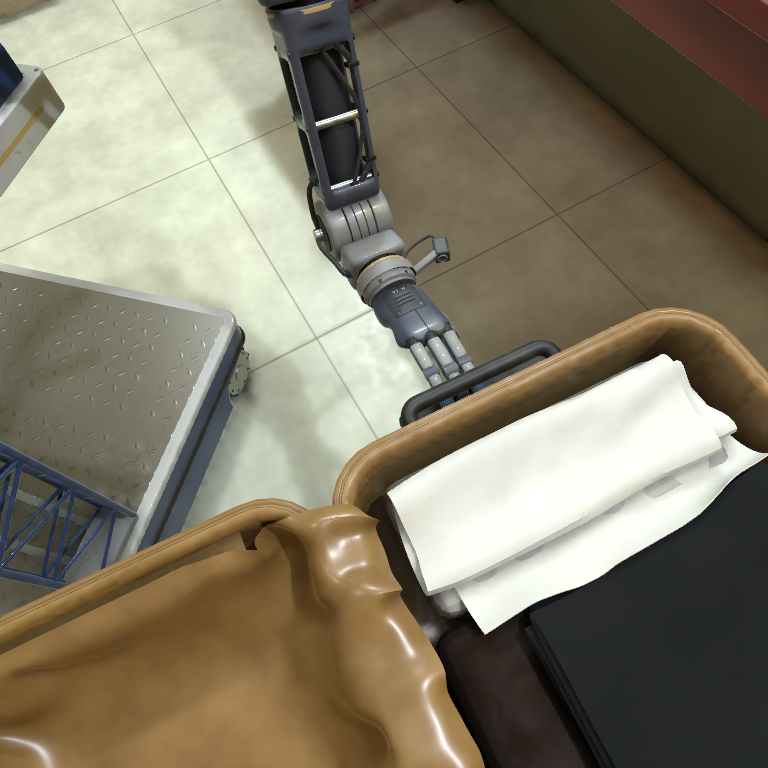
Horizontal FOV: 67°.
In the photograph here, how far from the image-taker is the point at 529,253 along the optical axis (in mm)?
1228

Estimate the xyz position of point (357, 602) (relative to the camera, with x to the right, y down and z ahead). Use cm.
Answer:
(-1.8, 14.6, 38.5)

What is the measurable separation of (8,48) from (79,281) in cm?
114.8

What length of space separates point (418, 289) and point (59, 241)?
110.7 centimetres

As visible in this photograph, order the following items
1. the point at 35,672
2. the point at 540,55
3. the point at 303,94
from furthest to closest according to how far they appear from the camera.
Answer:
1. the point at 540,55
2. the point at 303,94
3. the point at 35,672

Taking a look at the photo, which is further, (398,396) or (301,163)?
(301,163)

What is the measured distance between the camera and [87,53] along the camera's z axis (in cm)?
164.3

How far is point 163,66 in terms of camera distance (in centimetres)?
159.3

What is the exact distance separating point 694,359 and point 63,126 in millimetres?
1641

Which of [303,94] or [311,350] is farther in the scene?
[311,350]

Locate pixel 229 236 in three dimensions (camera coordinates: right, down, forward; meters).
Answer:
(-0.351, -0.335, 1.307)

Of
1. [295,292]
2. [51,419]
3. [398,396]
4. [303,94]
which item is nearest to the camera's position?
[303,94]

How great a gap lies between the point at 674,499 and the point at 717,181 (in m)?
1.066

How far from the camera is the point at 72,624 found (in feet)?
1.364

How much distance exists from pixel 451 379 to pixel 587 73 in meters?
1.276

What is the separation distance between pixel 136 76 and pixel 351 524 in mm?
1641

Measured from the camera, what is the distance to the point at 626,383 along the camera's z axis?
46.8 centimetres

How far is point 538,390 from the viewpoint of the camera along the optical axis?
18.96 inches

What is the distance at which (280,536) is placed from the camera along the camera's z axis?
45.0 cm

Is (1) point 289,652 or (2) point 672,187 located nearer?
(1) point 289,652

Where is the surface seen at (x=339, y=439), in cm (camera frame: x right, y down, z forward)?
(-8.3, 10.3, 107.1)

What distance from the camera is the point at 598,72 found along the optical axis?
1384 mm

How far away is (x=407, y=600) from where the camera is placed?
0.479 m
